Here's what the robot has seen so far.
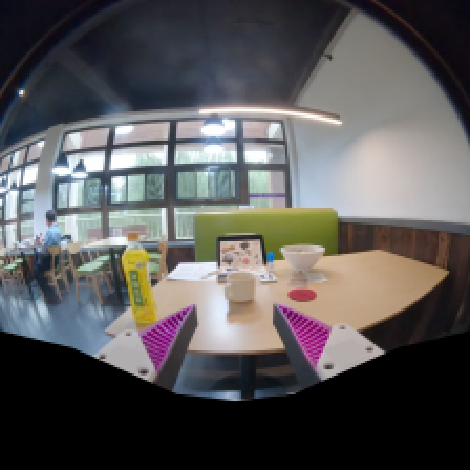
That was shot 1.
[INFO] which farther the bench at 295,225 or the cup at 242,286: The bench.
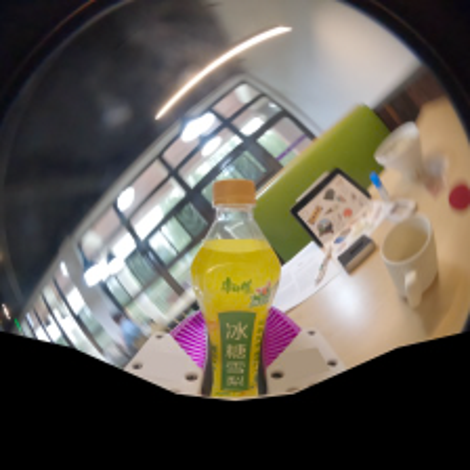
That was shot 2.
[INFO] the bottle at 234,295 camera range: 0.08 m.
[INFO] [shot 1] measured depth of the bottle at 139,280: 0.37 m.
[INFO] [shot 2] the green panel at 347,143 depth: 0.94 m.
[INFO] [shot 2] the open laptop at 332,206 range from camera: 0.53 m.
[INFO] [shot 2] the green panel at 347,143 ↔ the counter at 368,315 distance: 1.19 m.
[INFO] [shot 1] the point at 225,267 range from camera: 0.89 m.
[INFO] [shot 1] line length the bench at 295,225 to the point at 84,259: 3.13 m.
